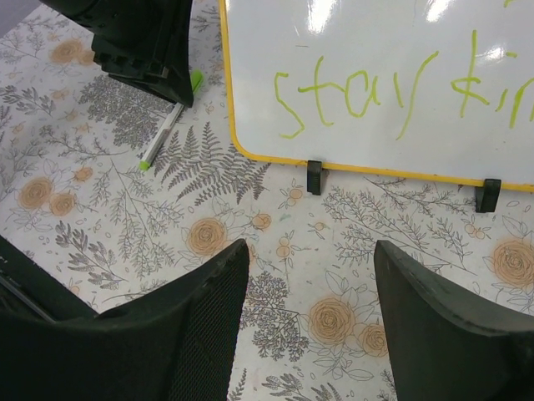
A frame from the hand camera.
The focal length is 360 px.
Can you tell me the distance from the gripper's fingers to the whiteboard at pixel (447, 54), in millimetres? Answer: 211 mm.
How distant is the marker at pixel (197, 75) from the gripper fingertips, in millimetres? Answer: 371 mm.
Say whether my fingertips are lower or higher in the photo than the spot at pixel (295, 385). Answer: Higher.
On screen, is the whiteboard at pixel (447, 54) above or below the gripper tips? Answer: Above.
